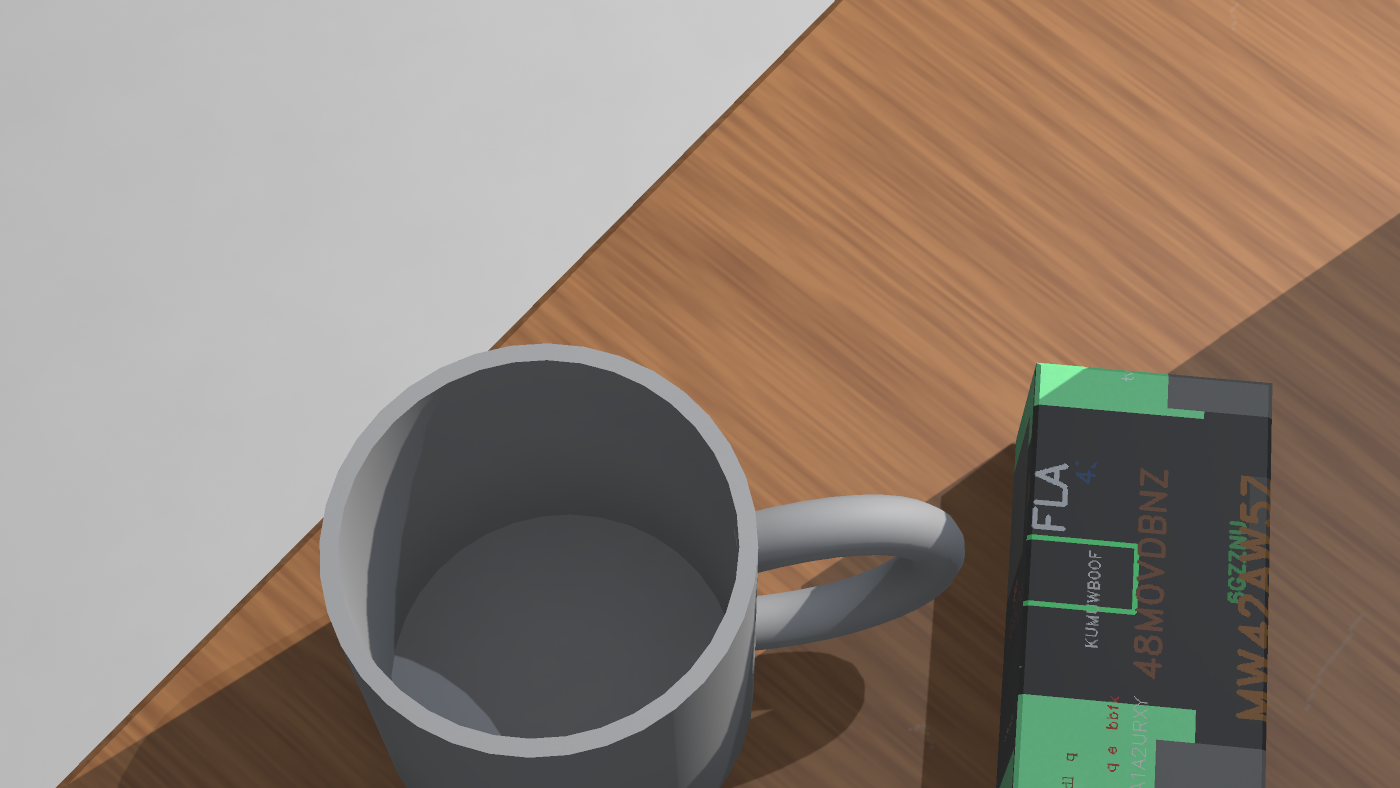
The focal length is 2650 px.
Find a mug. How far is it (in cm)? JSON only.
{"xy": [583, 575], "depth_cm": 49.5}
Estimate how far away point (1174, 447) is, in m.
0.468
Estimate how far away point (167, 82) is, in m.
1.569
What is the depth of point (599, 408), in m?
0.449
